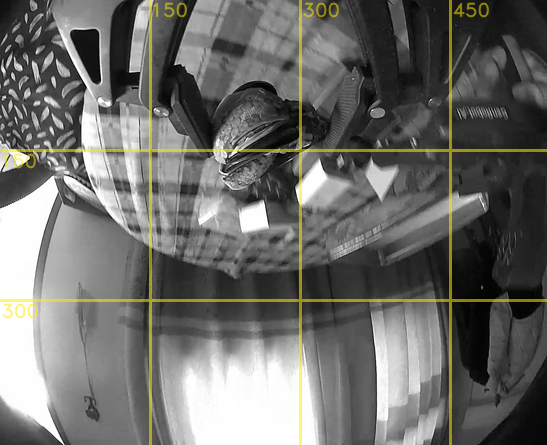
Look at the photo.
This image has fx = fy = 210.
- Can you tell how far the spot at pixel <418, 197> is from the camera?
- About 21.3 cm.
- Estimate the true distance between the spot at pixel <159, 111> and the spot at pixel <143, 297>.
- My estimate is 63.7 cm.
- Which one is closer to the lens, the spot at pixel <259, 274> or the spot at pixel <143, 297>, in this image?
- The spot at pixel <143, 297>, it seems.
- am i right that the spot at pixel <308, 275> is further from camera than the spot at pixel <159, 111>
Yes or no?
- Yes
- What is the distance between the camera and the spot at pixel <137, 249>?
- 57.1 cm from the camera.
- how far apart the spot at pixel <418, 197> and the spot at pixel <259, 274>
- Estimated: 64.0 cm.
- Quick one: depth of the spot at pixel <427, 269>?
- 116.6 cm or so.
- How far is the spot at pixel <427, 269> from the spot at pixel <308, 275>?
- Best guess: 105.1 cm.
